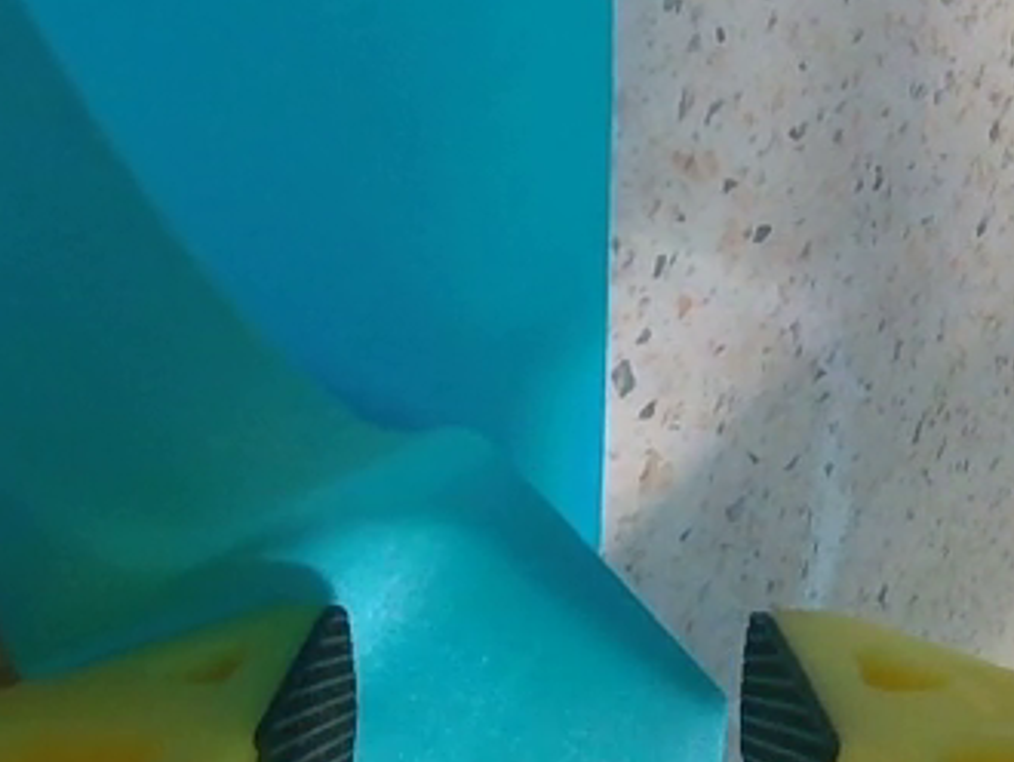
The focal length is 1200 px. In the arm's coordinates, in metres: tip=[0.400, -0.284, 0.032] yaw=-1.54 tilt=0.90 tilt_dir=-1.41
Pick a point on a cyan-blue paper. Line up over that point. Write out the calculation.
Cyan-blue paper: pixel (145, 471)
Going straight down, the gripper lands at: (442, 601)
Error right in the picture ~ -0.022 m
Error up in the picture ~ 0.022 m
Picture right, in the arm's axes = (cos(yaw), sin(yaw)) = (cos(-1.54), sin(-1.54)) = (0.031, -1.000)
Picture up, in the arm's axes = (-sin(yaw), cos(yaw)) = (1.000, 0.031)
Move = error right * picture right + error up * picture up = -0.022 * (0.031, -1.000) + 0.022 * (1.000, 0.031) = (0.021, 0.023) m
New position = tip + move = (0.400, -0.284) + (0.021, 0.023) = (0.421, -0.261) m
Distance to move = sqrt(0.021**2 + 0.023**2) = 0.031 m
Lined up already (within 0.02 m)? 0.031 >= 0.02, so no
